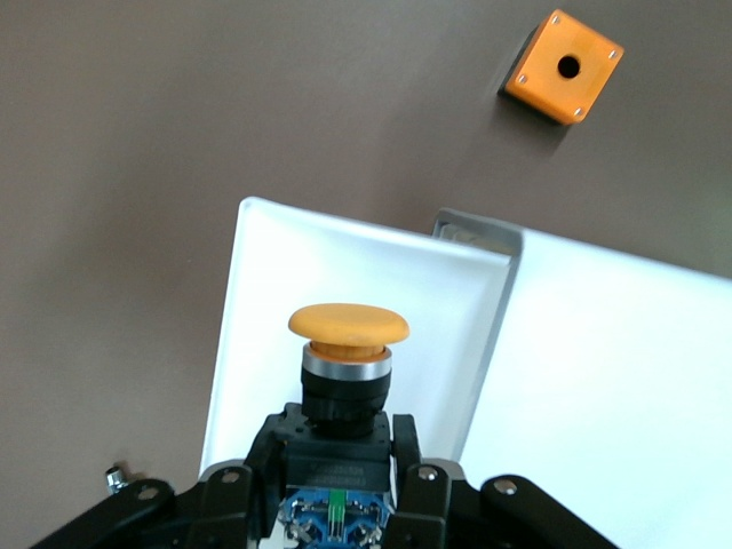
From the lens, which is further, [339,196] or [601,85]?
[339,196]

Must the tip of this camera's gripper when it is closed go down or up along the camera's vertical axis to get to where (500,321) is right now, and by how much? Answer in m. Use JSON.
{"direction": "up", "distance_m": 0.035}

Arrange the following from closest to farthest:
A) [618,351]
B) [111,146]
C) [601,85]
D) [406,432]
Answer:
[406,432], [618,351], [601,85], [111,146]

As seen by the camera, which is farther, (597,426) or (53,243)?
(53,243)

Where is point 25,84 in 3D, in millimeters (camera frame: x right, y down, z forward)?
(-373, -209, 477)

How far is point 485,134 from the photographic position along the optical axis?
1.600 ft

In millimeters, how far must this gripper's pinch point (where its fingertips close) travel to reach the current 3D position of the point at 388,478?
30

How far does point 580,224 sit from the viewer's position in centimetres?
51.0

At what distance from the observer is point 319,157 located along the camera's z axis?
49.6cm

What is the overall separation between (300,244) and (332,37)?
29.0 cm

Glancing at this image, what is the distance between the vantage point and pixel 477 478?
0.264 meters

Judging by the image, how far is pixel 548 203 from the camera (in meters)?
0.505

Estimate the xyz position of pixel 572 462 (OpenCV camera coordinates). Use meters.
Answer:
(0.122, 0.112, 0.263)

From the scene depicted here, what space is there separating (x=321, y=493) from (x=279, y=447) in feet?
0.068

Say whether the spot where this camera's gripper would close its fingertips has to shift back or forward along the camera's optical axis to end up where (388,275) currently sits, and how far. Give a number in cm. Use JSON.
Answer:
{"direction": "forward", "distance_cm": 13.7}

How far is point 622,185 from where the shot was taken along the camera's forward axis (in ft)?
1.642

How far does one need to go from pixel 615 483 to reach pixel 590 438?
0.038 meters

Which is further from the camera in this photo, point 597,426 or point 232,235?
point 232,235

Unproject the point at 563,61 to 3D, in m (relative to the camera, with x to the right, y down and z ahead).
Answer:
(0.184, -0.203, 0.415)

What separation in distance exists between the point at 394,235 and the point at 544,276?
83 millimetres

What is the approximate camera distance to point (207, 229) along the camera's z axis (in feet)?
1.689

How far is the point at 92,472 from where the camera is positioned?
0.589 metres

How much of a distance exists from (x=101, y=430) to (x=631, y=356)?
2.025 feet

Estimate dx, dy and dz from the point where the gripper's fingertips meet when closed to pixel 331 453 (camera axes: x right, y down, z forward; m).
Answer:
(-0.001, -0.004, -0.024)

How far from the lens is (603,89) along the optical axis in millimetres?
476

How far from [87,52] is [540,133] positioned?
0.498 m

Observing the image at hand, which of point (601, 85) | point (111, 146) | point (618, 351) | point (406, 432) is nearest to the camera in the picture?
point (406, 432)
